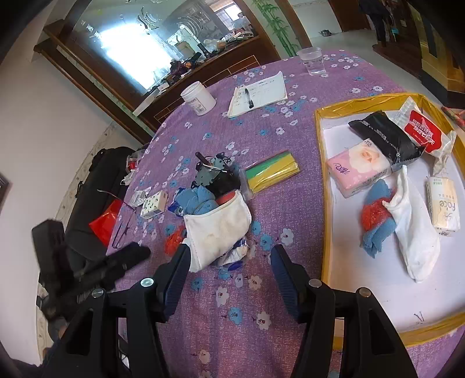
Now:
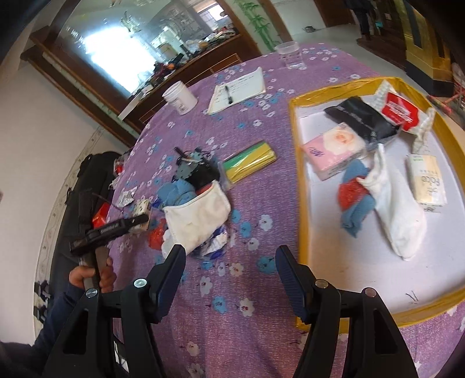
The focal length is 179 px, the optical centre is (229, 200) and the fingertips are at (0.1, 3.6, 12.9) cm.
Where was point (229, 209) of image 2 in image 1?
[250, 221]
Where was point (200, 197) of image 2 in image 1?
[222, 207]
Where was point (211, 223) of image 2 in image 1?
[232, 235]
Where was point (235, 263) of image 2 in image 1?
[254, 276]
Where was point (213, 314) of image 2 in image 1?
[228, 325]
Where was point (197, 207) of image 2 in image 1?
[218, 218]
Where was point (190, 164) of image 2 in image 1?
[211, 171]
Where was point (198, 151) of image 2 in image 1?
[220, 157]
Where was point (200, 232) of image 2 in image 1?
[221, 244]
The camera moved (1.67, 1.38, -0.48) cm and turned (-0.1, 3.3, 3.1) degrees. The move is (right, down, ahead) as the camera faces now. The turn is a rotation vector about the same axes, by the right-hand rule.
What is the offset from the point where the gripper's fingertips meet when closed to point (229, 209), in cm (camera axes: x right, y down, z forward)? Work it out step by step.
Match in image 1: (250, 221)
Lens distortion: small
Without the rotation = (250, 221) rotated by (0.1, -3.3, -3.1) degrees = (241, 220)
Disparity in x = 241 - 229 = 12 px
Pixels from centre = 241 - 229 = 12 px
Depth = (focal length * move right - pixels from centre * move ahead) / disparity = (179 * 1.67 - 12 * (-0.48)) / 12 = (298.93 - (-5.76)) / 12 = 304.69 / 12 = 25.4 cm
Right of the camera = (x - centre x) * depth / focal length = (229 - 229) * 25.4 / 179 = 0.0 cm
Down from the camera = (y - centre y) * depth / focal length = (209 - 200) * 25.4 / 179 = 1.3 cm
Offset = (right, down, depth) - fingertips = (0.0, 1.3, 25.4) - (0.1, 3.6, 12.9) = (-0.1, -2.3, 12.5) cm
Between the fingers? no
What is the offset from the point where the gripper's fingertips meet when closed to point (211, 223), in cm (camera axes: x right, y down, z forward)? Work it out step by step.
Match in image 1: (232, 235)
Lens distortion: small
Without the rotation = (232, 235) rotated by (0.1, -3.3, -3.1) degrees = (224, 235)
Disparity in x = 224 - 211 = 13 px
Pixels from centre = 224 - 229 = -5 px
Depth = (focal length * move right - pixels from centre * move ahead) / disparity = (179 * 1.67 - (-5) * (-0.48)) / 13 = (298.93 - 2.4) / 13 = 296.53 / 13 = 22.8 cm
Right of the camera = (x - centre x) * depth / focal length = (211 - 229) * 22.8 / 179 = -2.3 cm
Down from the camera = (y - centre y) * depth / focal length = (223 - 200) * 22.8 / 179 = 2.9 cm
Offset = (right, down, depth) - fingertips = (-2.3, 2.9, 22.8) - (0.1, 3.6, 12.9) = (-2.4, -0.7, 9.9) cm
Between the fingers? no
